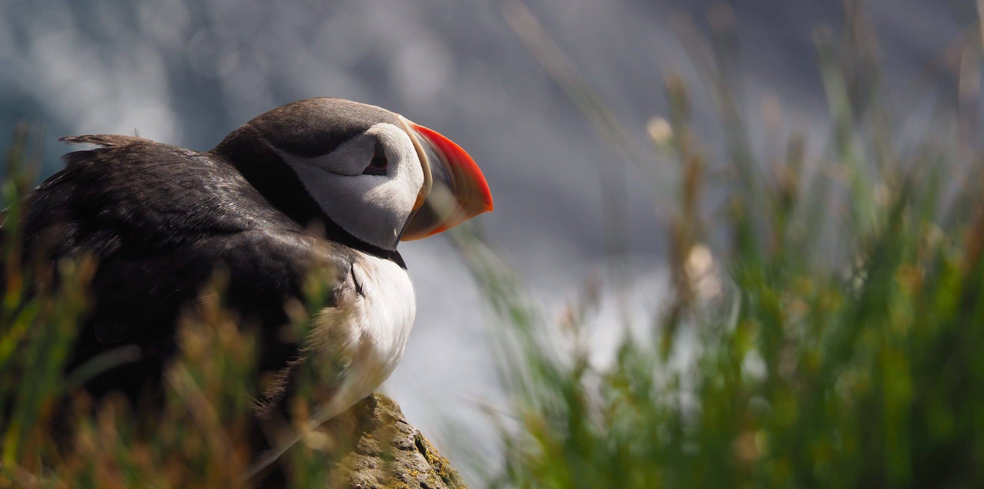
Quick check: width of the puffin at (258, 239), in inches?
4.4
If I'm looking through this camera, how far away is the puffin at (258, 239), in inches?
13.2
